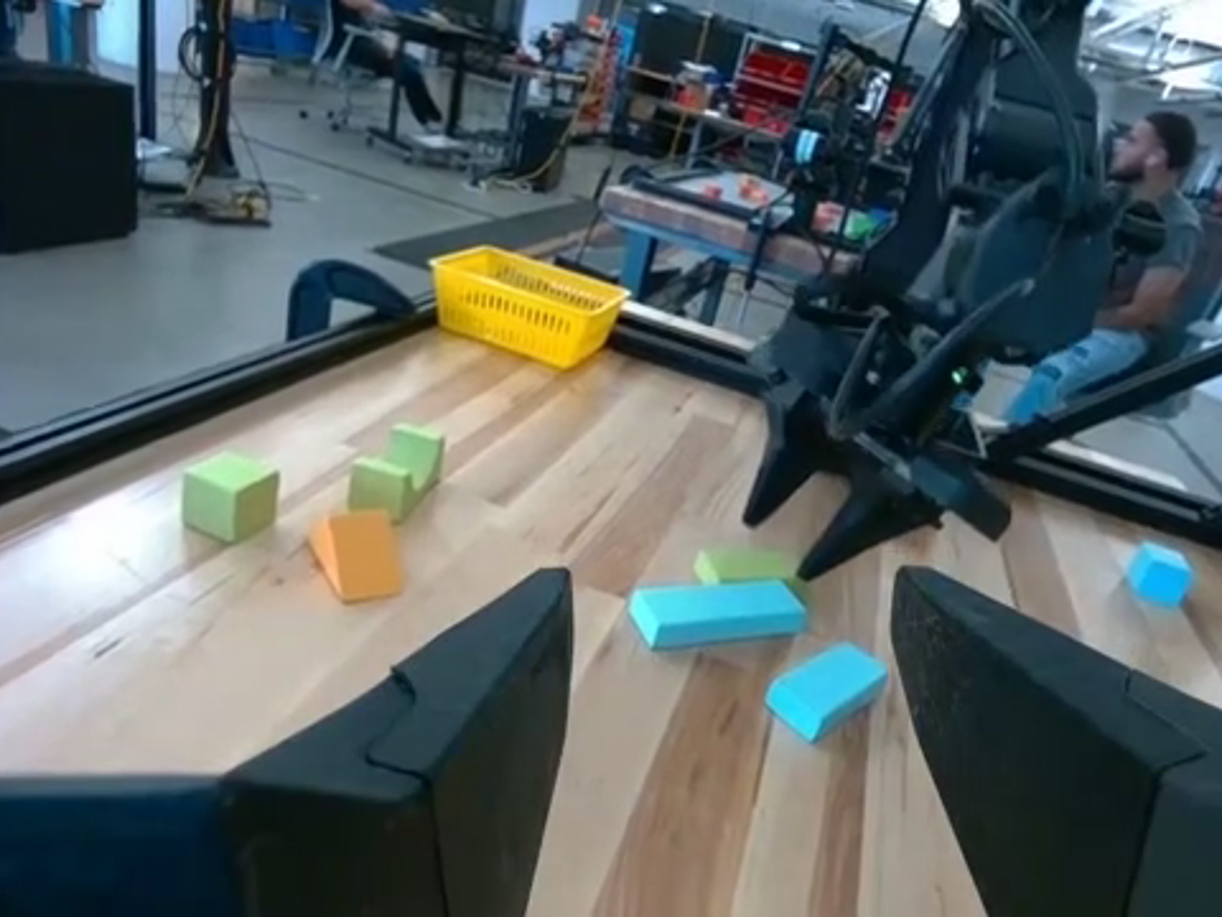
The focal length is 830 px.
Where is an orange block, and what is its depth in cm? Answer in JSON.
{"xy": [355, 543], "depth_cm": 38.1}
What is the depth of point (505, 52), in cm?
426.9
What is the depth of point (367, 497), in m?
0.427
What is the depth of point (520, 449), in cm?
54.6
